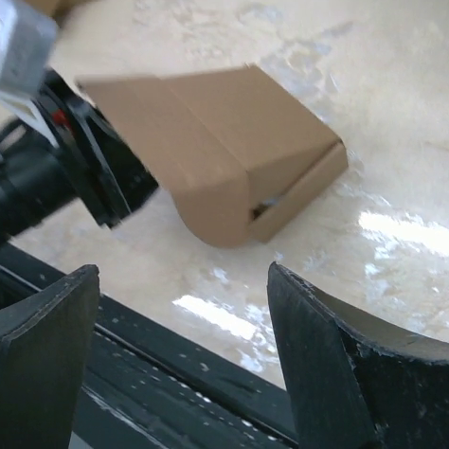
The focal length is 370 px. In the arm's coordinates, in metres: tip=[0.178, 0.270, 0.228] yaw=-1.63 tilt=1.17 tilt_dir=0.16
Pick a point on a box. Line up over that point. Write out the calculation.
Box: pixel (241, 154)
Going straight down, the gripper lands at: (295, 297)
Error right in the image ≈ 0.001 m
Error up in the image ≈ 0.082 m
Image right, in the arm's axes = (cos(yaw), sin(yaw)) = (cos(-1.63), sin(-1.63)) = (-0.059, -0.998)
Image up, in the arm's axes = (-sin(yaw), cos(yaw)) = (0.998, -0.059)
Move = error right × image right + error up × image up = 0.001 × (-0.059, -0.998) + 0.082 × (0.998, -0.059) = (0.082, -0.006) m
Goal = tip + move = (0.178, 0.270) + (0.082, -0.006) = (0.260, 0.264) m
Length of the move = √(0.082² + (-0.006)²) = 0.082 m
Lined up already (within 0.02 m)? 0.082 ≥ 0.02, so no
